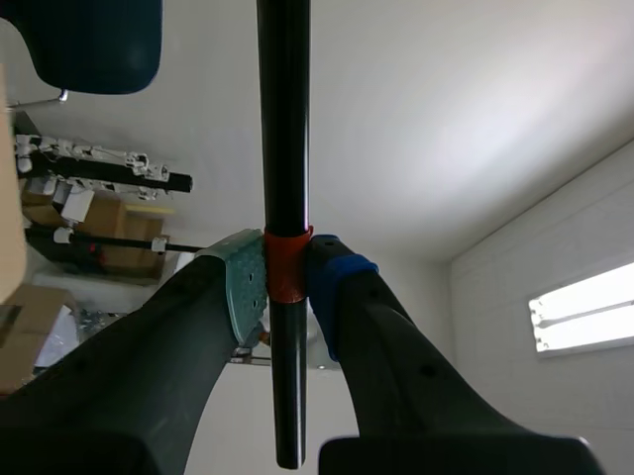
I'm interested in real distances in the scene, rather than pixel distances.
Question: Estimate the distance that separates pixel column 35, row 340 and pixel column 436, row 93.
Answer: Just about 2.01 m.

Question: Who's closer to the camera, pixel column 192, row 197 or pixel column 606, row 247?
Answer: Closer: pixel column 606, row 247

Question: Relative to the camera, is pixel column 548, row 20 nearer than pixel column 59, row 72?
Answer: no

